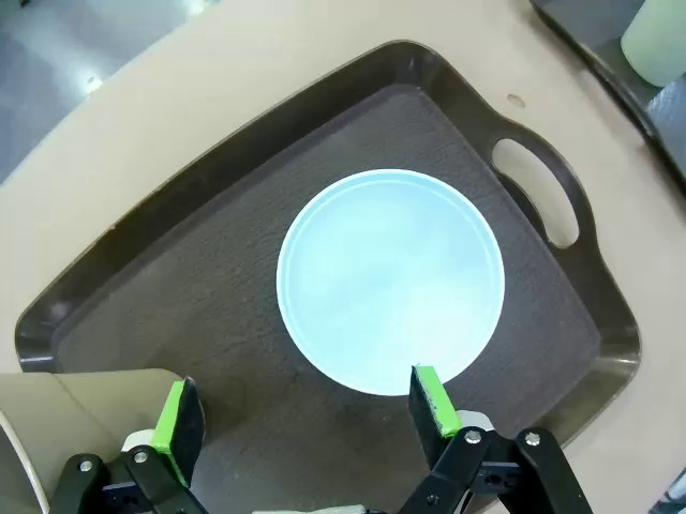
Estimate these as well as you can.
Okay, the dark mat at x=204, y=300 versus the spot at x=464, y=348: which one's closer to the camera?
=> Should be the spot at x=464, y=348.
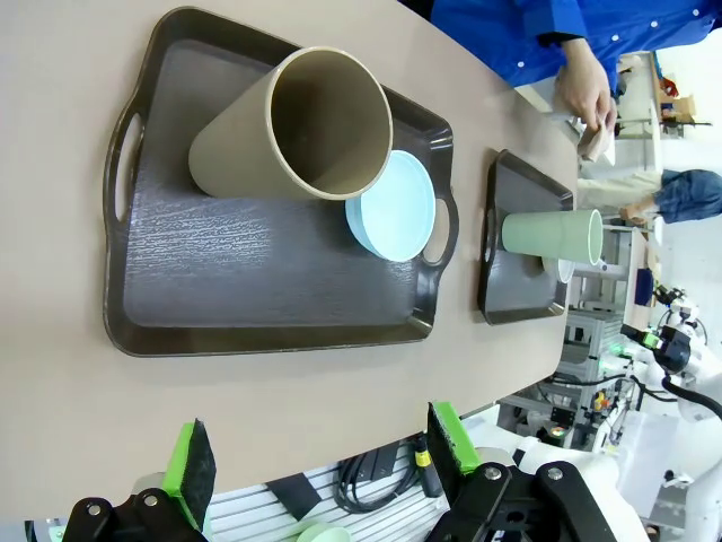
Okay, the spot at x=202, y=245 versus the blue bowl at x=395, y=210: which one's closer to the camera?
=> Should be the spot at x=202, y=245.
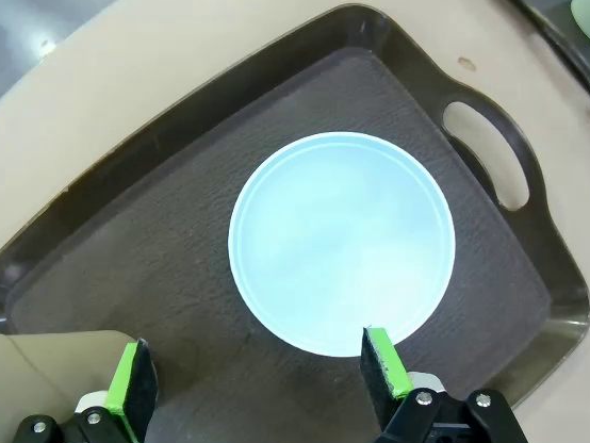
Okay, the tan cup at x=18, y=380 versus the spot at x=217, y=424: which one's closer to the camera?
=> Should be the tan cup at x=18, y=380.
